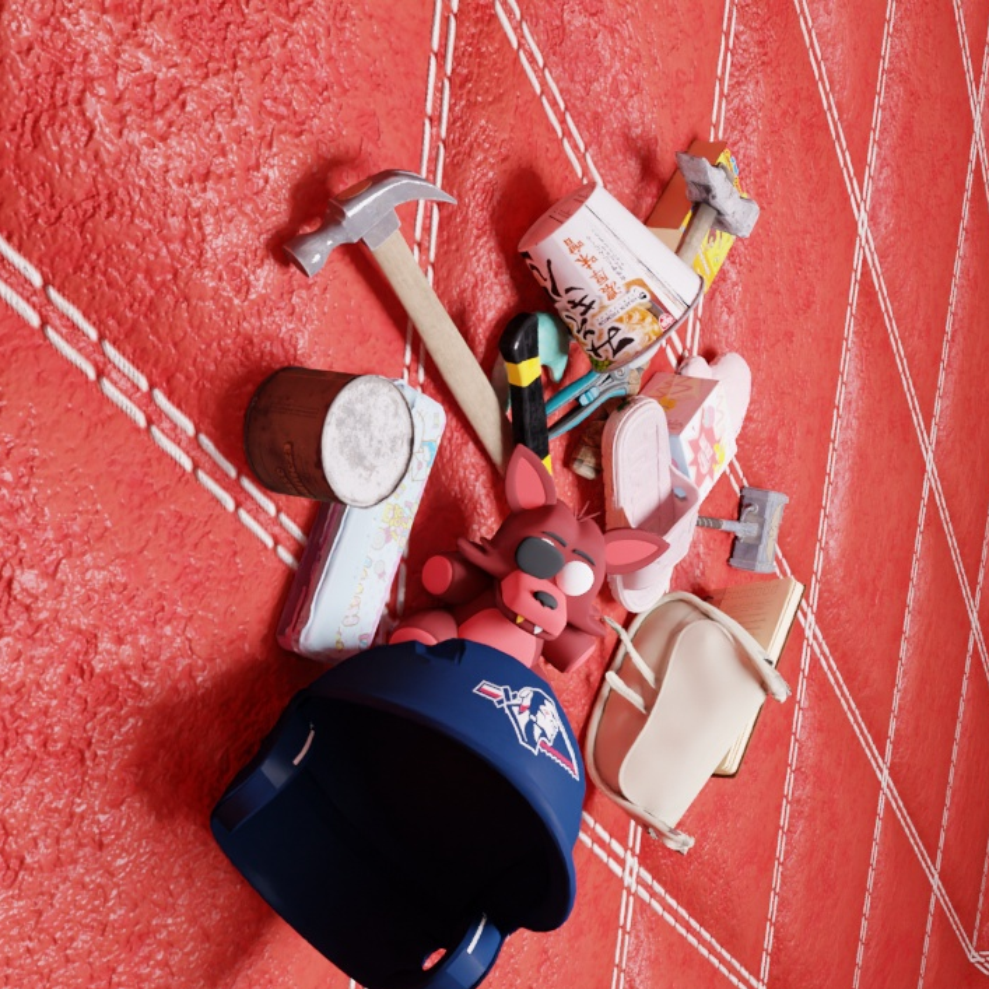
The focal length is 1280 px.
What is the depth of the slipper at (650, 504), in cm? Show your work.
Edges: (639, 395), (654, 604)
Actual size across the view ≈ 20.1 cm
Size in the image = sqrt((654 - 639)^2 + (604 - 395)^2) = 210 px
Distance = focal length * actual size / size in the image = 1280 * 20.1 / 210 = 122.5 cm
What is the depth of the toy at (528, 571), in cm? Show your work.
Edges: (529, 450), (393, 645)
Actual size across the view ≈ 19.0 cm
Size in the image = sqrt((529 - 393)^2 + (645 - 450)^2) = 238 px
Distance = focal length * actual size / size in the image = 1280 * 19.0 / 238 = 102.2 cm
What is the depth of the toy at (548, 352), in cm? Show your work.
Edges: (565, 327), (499, 402)
Actual size across the view ≈ 8.5 cm
Size in the image = sqrt((565 - 499)^2 + (402 - 327)^2) = 100 px
Distance = focal length * actual size / size in the image = 1280 * 8.5 / 100 = 108.8 cm
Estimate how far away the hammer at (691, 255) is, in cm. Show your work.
Edges: (729, 151), (592, 479)
Actual size across the view ≈ 33.2 cm
Size in the image = sqrt((729 - 592)^2 + (479 - 151)^2) = 355 px
Distance = focal length * actual size / size in the image = 1280 * 33.2 / 355 = 119.7 cm
